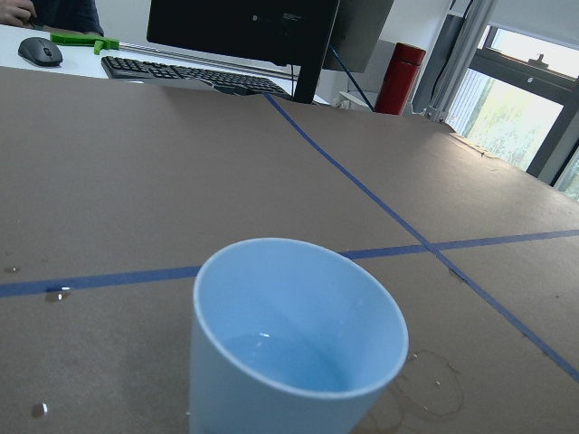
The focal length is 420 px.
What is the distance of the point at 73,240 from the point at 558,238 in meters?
0.512

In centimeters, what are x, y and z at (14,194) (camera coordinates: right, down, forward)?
(-19.5, -1.5, 29.5)

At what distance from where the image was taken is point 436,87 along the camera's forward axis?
2.762ft

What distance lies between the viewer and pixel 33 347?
197mm

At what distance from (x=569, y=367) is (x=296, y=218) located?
0.231 m

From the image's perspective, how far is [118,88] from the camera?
546 mm

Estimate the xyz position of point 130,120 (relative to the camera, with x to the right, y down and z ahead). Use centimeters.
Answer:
(-17.6, -10.5, 46.2)

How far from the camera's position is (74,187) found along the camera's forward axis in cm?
32.2

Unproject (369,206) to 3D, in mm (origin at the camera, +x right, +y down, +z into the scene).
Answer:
(83, -9, 433)

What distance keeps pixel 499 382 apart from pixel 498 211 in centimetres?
31.0

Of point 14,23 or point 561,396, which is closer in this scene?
point 561,396

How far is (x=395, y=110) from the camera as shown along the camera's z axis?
0.891 m

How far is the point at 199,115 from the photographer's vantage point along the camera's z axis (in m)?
0.534

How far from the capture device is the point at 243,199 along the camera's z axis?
37.6 centimetres

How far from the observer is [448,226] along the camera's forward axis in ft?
1.446

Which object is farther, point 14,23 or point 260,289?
point 14,23

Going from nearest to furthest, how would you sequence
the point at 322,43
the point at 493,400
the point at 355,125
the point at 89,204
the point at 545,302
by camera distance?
the point at 493,400 < the point at 89,204 < the point at 545,302 < the point at 355,125 < the point at 322,43

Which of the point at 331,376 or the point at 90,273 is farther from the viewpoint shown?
the point at 90,273

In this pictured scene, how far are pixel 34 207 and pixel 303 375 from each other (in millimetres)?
222

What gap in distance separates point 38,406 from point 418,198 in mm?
416

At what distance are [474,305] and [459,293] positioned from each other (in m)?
0.014

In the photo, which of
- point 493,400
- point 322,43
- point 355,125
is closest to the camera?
point 493,400

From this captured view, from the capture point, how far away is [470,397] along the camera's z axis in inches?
9.57
